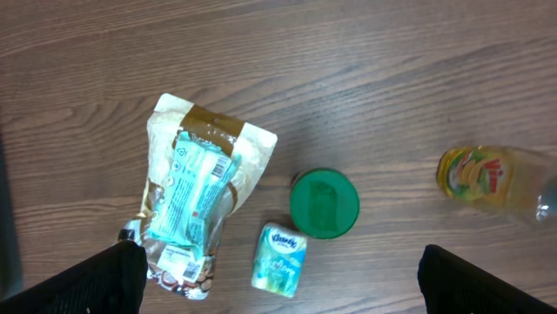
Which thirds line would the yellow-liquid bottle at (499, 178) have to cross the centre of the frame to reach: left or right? left
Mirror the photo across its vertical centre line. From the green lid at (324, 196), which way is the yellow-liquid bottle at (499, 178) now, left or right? left
